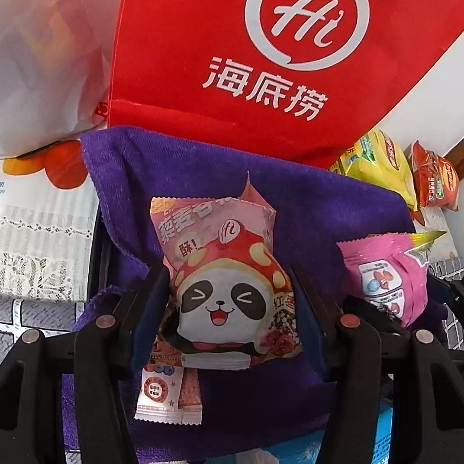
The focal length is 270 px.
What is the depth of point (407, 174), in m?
0.338
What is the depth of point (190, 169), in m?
0.201
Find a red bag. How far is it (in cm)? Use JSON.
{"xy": [273, 29], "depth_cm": 14.1}
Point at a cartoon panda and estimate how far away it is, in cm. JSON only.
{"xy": [227, 283], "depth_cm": 9.8}
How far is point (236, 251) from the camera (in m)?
0.104
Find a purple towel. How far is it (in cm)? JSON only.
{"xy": [266, 404], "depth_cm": 13.7}
